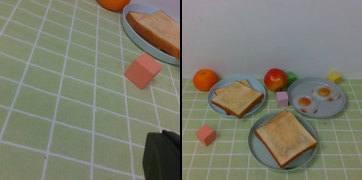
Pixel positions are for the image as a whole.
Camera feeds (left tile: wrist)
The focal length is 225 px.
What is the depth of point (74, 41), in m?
0.395
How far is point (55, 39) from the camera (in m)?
0.380
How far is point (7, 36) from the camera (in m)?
0.337
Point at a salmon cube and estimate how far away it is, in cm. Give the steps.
Position in the image: (143, 70)
Edge pixels: (132, 82), (153, 58)
Size in the image = sqrt((153 - 132)^2 + (82 - 58)^2) = 32 px
True size: about 4.7 cm
Depth = focal length * true size / size in the image = 225 * 4.7 / 32 = 33.0 cm
